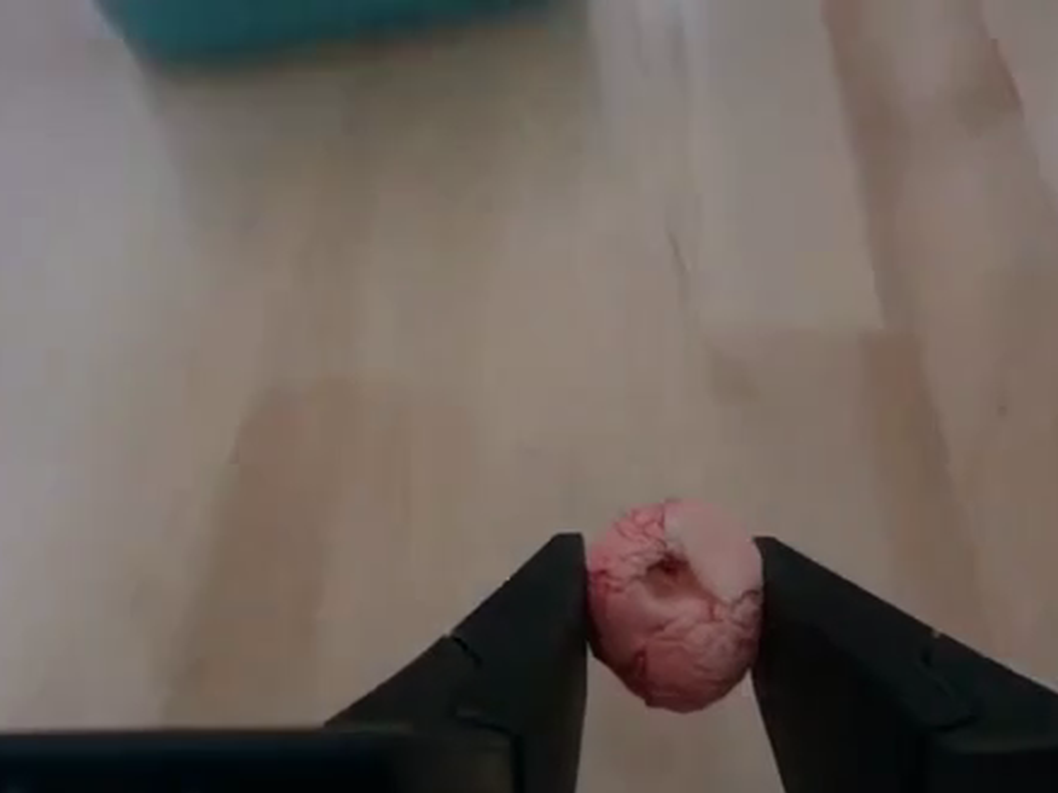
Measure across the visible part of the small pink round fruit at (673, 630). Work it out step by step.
Actual span ≈ 2.5 cm
Opposite edges: (673, 501), (673, 712)
Apparent span = 712 - 501 = 211 px
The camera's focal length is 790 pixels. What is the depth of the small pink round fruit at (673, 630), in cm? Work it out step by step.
Depth = focal length * actual span / apparent span = 790 * 2.5 / 211 = 9.4 cm
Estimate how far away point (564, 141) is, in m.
0.210
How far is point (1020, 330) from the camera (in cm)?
18.0
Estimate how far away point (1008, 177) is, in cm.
20.8
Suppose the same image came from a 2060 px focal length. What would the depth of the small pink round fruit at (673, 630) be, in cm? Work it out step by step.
Depth = focal length * actual span / apparent span = 2060 * 2.5 / 211 = 24.4 cm
